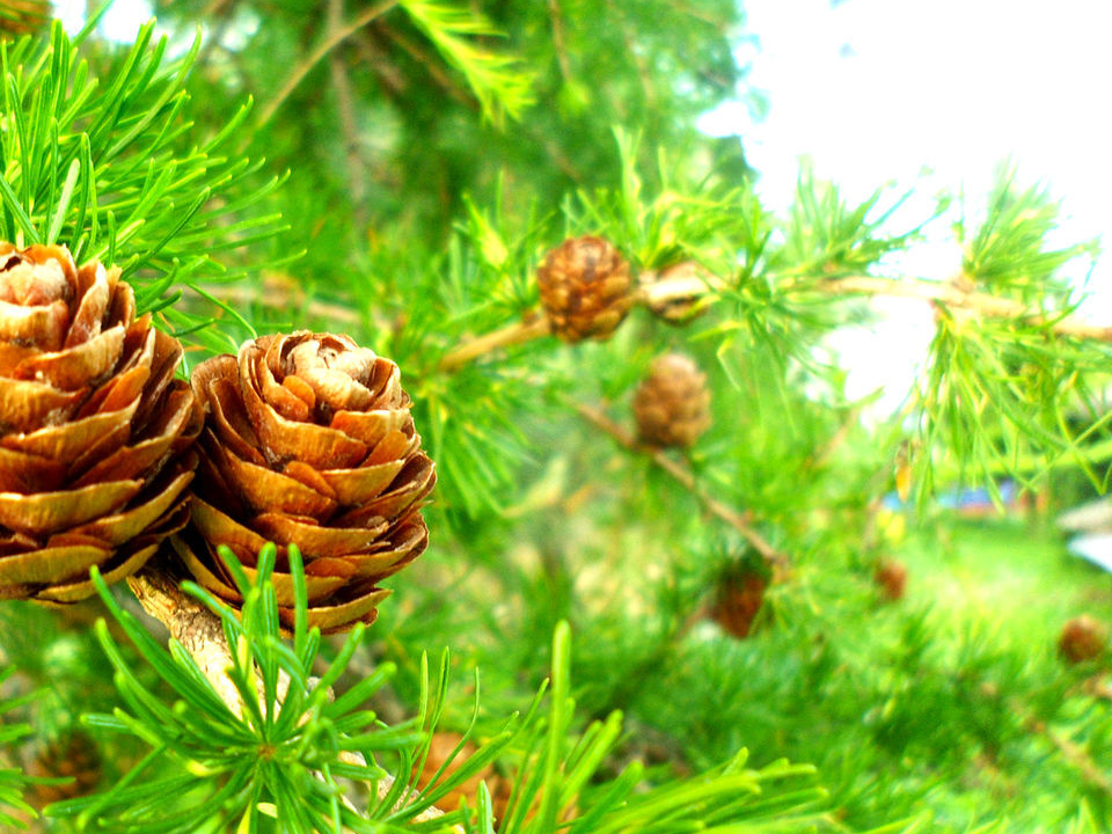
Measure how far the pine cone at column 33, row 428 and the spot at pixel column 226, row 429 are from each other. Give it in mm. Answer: About 17 millimetres apart.
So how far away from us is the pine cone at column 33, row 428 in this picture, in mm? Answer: About 97 millimetres.
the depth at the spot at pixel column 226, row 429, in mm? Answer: Close to 105 millimetres.
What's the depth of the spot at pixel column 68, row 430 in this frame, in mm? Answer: It's 94 millimetres away.
